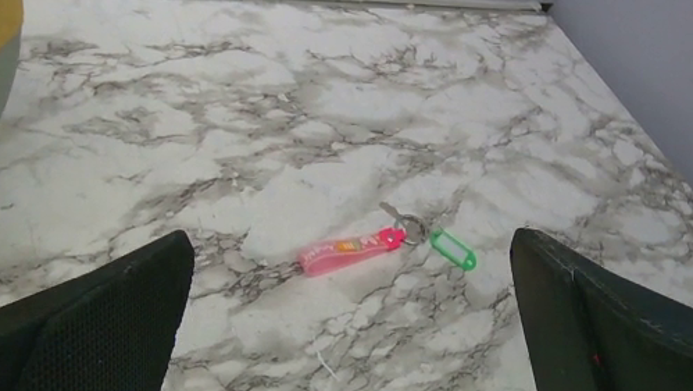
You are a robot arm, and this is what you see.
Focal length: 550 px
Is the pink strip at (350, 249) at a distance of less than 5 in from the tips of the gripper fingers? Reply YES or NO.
NO
